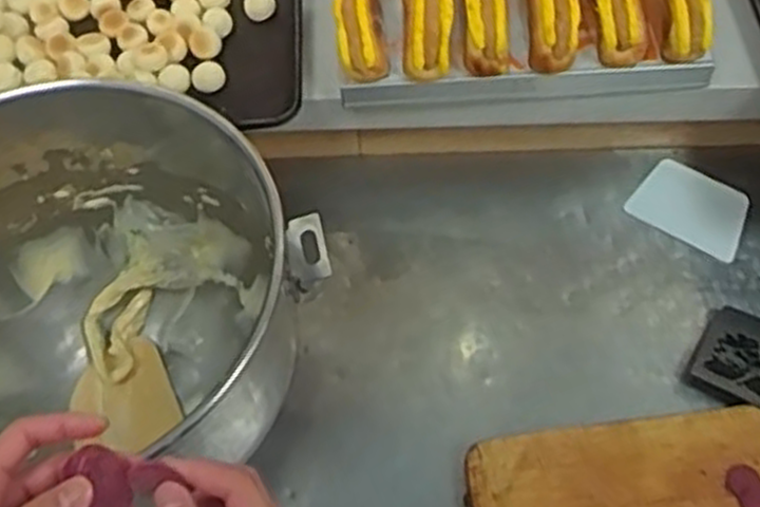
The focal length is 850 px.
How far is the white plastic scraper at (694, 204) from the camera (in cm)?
98.9
